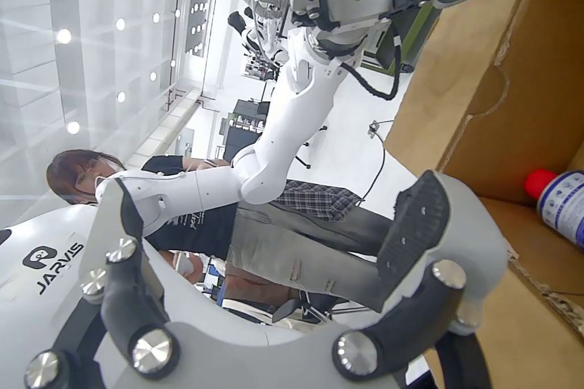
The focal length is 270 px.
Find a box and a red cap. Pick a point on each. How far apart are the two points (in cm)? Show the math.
Box: at (528, 73), depth ≈ 25.7 cm
Red cap: at (538, 181), depth ≈ 27.9 cm
Gap in the image plane ≈ 11.7 cm
Depth gap = 27.9 - 25.7 = 2.2 cm
Straight-line distance = √(gap in the image plane² + depth gap²) = √(11.7² + 2.2²) = 11.9 cm
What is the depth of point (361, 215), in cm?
96.9
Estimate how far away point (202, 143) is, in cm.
632.4
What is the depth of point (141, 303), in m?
0.07
